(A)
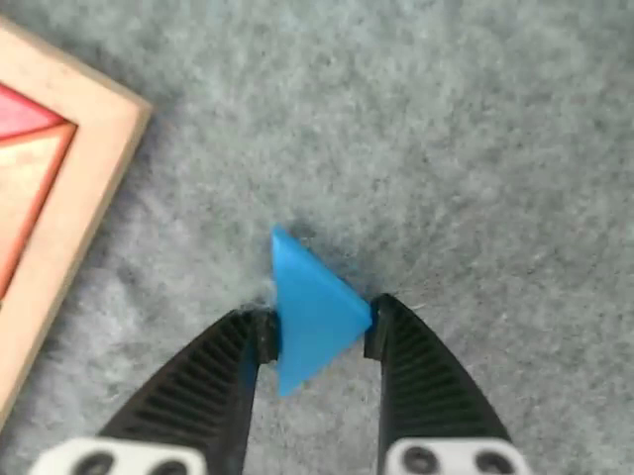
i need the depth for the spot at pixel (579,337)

12.8 cm

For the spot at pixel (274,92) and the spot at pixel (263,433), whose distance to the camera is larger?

the spot at pixel (263,433)

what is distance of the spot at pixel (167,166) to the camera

10.5 cm

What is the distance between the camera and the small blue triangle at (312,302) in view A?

11.0 cm

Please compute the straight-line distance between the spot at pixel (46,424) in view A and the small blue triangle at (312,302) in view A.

8.7 cm

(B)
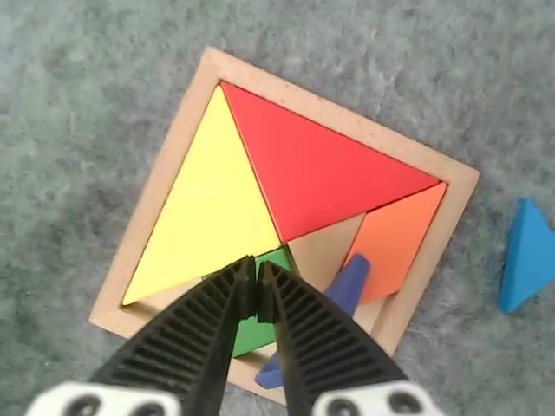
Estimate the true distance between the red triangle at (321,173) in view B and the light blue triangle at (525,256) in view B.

9.1 cm

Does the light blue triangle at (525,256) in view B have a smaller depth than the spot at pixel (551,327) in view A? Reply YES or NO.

NO

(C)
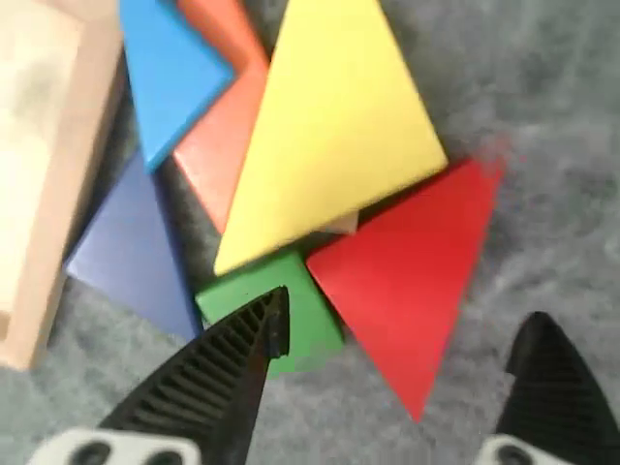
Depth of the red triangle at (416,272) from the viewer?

13.5 cm

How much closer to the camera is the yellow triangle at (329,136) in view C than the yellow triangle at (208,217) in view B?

4.7 cm

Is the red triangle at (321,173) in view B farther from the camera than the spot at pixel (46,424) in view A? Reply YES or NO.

YES

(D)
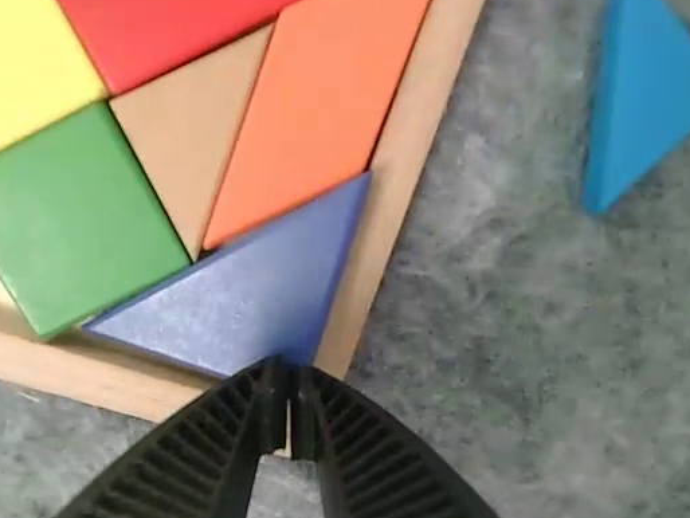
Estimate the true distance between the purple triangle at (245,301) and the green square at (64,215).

3.9 cm

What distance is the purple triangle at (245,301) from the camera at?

12.3 cm

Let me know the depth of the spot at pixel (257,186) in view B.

15.9 cm

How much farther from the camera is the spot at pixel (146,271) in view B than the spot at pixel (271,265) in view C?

2.9 cm

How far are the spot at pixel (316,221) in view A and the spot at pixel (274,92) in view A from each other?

3.2 cm

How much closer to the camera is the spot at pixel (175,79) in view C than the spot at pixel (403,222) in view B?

5.2 cm

